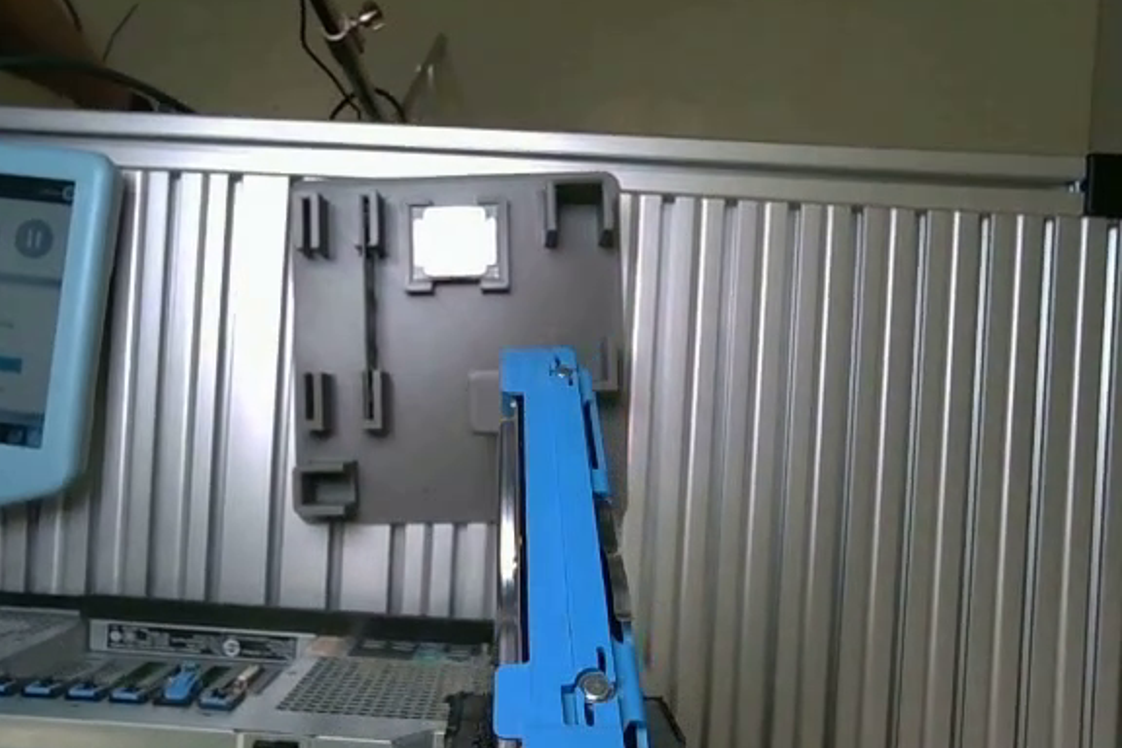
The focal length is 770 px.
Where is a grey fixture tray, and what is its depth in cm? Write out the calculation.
Pixel: (423, 275)
Opposite edges: (454, 179), (461, 521)
Apparent size = √((461 − 454)² + (521 − 179)²) = 342 px
Physical size ≈ 21.4 cm
Depth = focal length × physical size / apparent size = 770 × 21.4 / 342 = 48.2 cm
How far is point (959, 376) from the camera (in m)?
0.481
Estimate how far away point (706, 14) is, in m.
1.351
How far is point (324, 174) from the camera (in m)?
0.490
